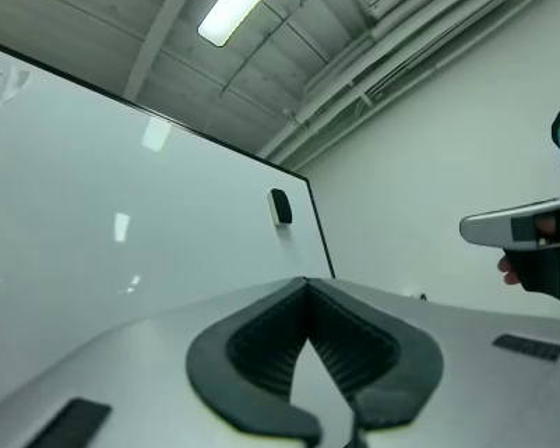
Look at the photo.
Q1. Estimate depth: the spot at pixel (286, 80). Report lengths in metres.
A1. 1.55

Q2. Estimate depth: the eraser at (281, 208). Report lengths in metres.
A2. 0.63

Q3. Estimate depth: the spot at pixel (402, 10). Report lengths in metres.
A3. 0.80

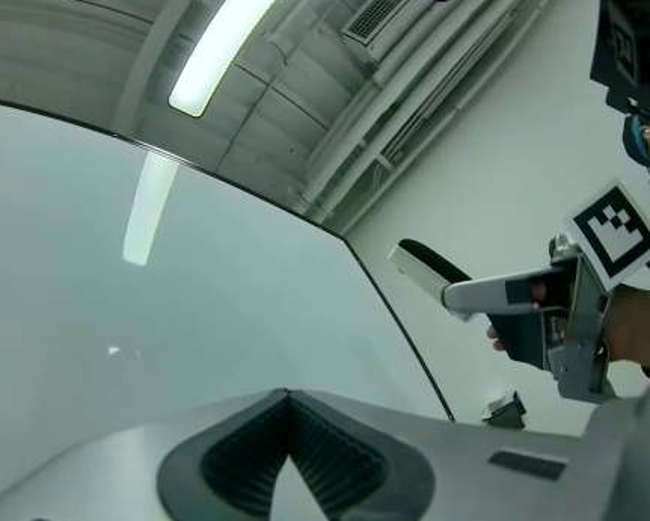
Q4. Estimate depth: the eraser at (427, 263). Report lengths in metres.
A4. 0.23

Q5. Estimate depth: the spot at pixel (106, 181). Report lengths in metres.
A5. 0.19

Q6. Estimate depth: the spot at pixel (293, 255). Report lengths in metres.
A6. 0.36

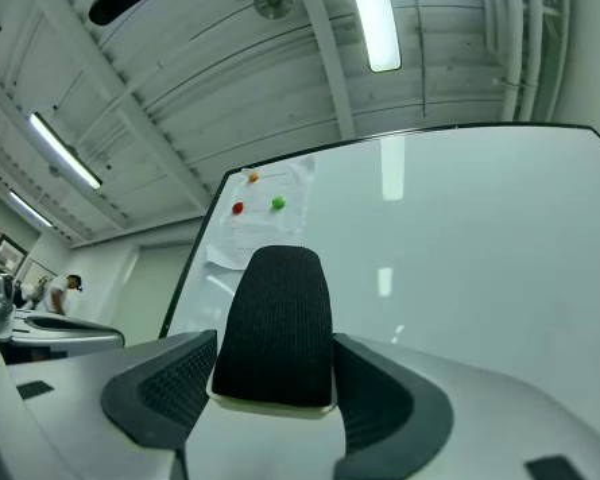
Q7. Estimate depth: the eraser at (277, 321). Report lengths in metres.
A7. 0.10

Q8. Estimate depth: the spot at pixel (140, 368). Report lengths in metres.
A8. 0.05

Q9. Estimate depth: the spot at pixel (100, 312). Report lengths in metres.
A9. 2.16

